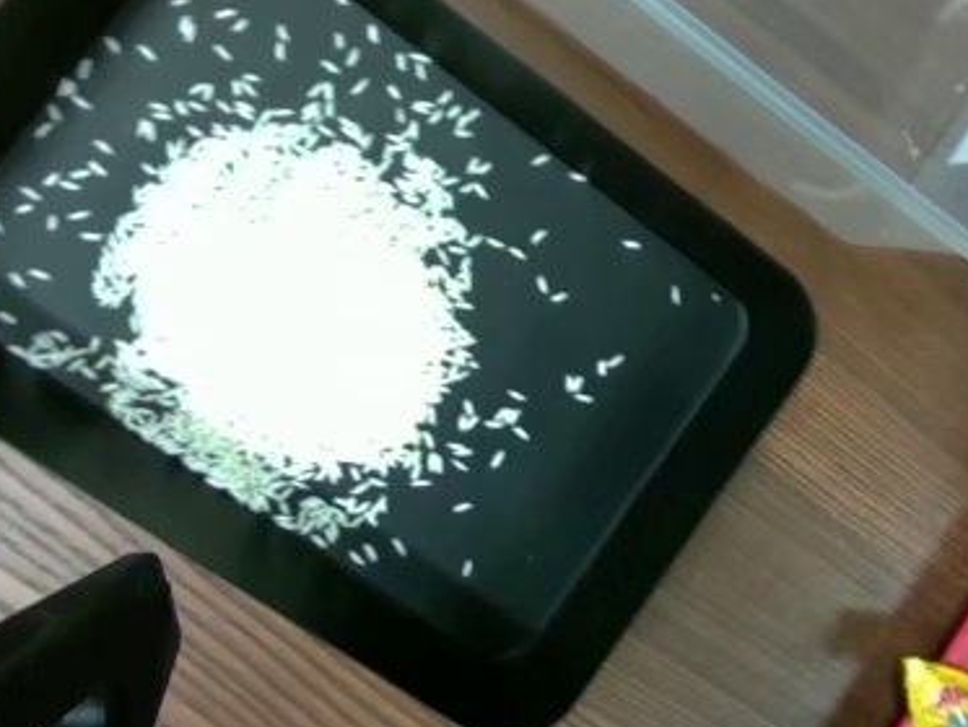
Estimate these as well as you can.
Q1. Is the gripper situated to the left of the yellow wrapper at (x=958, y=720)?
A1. yes

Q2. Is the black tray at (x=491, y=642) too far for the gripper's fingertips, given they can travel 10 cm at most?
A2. yes

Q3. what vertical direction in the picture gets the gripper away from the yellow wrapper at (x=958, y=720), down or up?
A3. up

